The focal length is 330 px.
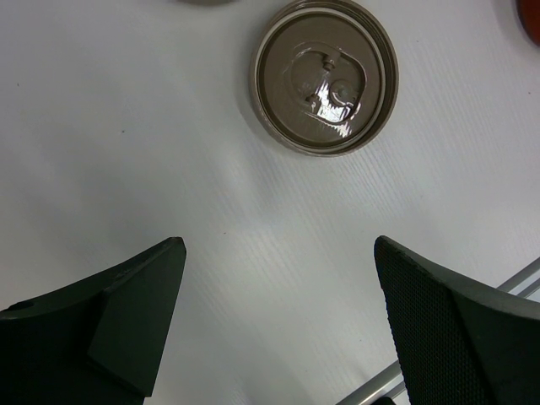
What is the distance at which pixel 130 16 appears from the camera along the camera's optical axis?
8.82 inches

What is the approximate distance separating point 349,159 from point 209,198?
118 millimetres

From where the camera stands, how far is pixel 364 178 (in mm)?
278

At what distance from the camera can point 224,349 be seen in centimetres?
27.1

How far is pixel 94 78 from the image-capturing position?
0.22 m

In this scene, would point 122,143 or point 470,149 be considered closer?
point 122,143

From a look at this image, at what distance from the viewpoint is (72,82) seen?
0.727 ft

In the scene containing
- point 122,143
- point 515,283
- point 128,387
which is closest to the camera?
point 128,387

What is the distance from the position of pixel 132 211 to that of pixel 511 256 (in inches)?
13.93

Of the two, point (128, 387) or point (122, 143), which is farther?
point (122, 143)

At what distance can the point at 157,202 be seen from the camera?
24.4 centimetres

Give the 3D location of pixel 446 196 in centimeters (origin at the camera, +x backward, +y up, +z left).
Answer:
(-29.9, 0.6, -15.7)

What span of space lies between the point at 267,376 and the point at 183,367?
7.2 centimetres

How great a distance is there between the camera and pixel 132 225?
24.2 cm

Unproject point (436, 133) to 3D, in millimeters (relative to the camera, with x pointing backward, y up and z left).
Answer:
(-288, 61, -143)

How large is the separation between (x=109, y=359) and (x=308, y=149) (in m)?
0.20

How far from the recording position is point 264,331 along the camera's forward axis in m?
0.28
